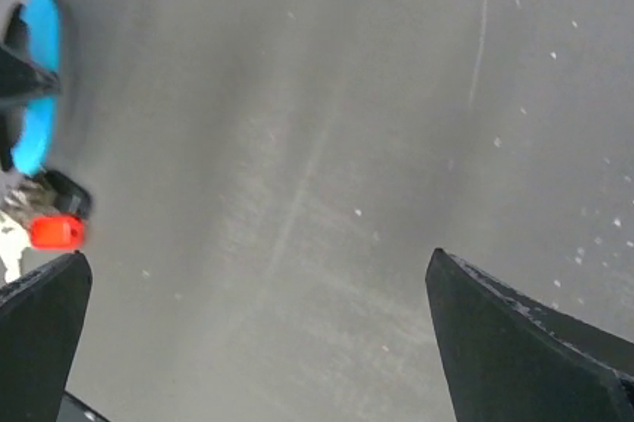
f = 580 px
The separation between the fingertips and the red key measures two hundred sixty-eight millimetres.
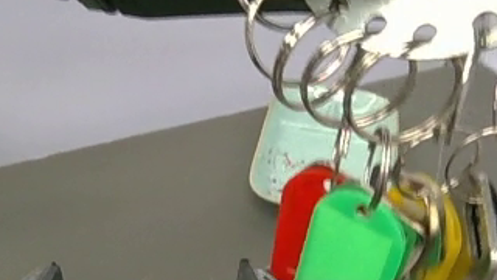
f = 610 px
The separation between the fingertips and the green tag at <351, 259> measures forty-nine millimetres.
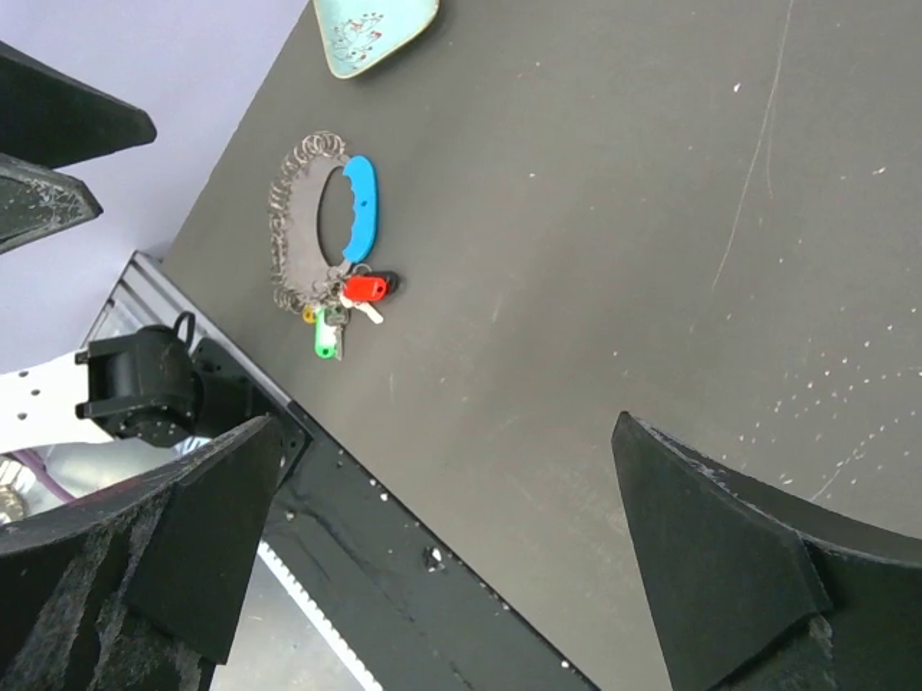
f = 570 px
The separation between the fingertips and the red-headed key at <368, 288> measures three hundred seventy-six millimetres.
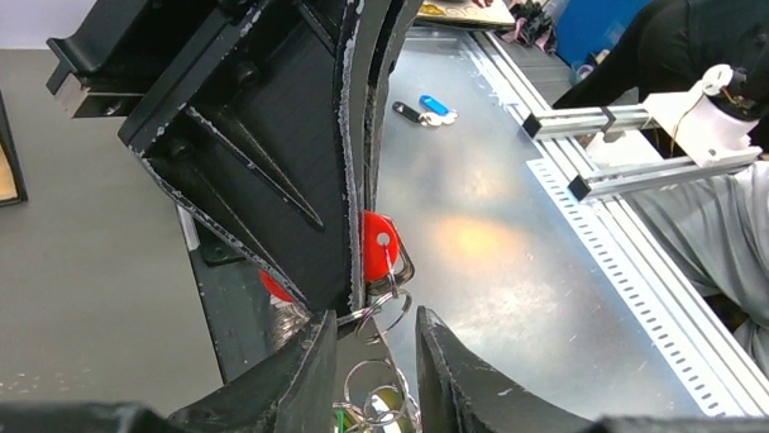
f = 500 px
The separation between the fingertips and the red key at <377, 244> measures twenty-three millimetres.
